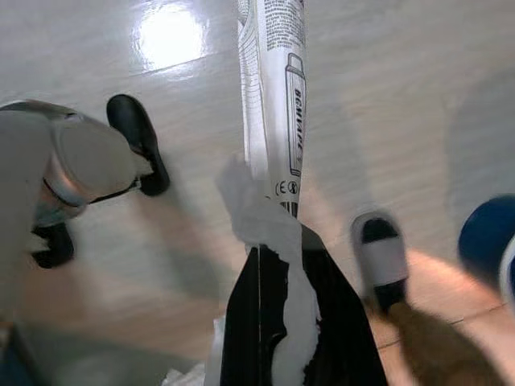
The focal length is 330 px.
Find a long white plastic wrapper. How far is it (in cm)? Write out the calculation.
Location: (273, 89)
Opposite edges: (242, 108), (305, 108)
Apparent size = 305 - 242 = 63 px
Actual size ≈ 2.7 cm
Distance from the camera = focal length * actual size / apparent size = 330 * 2.7 / 63 = 14.1 cm
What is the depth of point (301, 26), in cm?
14.3
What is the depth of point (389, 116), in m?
0.617
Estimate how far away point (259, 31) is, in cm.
14.0
